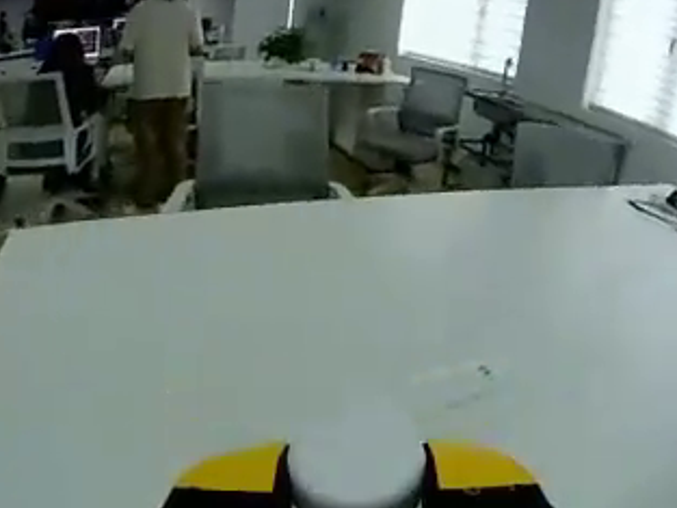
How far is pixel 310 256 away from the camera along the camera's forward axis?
798 millimetres

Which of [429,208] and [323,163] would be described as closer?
[429,208]

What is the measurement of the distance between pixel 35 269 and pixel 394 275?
62.5 cm

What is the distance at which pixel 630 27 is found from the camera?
2.052 meters

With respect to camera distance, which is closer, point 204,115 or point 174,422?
point 174,422

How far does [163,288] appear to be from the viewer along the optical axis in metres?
0.666

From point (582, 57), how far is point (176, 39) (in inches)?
95.53

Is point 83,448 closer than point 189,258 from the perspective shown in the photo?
Yes

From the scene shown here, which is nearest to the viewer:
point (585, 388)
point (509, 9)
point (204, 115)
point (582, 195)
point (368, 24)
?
point (585, 388)

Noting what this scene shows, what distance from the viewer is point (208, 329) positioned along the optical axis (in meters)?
0.595

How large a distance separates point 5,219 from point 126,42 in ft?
4.630

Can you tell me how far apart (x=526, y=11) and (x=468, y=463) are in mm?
3380

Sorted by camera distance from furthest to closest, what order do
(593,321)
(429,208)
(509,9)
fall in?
(509,9) > (429,208) > (593,321)

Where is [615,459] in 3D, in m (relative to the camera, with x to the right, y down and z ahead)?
(0.324, 0.246, 0.428)

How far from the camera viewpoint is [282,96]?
1.513 metres

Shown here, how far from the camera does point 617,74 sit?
7.313 ft

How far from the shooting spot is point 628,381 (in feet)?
1.805

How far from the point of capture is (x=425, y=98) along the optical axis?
2956 mm

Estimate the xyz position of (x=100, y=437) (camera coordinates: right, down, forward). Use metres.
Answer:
(-0.254, 0.195, 0.410)

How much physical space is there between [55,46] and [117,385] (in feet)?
8.001

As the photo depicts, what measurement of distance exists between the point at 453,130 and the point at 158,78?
71.06 inches

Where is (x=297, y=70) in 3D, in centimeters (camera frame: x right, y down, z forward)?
(-31.5, -136.8, 320.8)

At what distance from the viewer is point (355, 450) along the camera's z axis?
0.106 metres
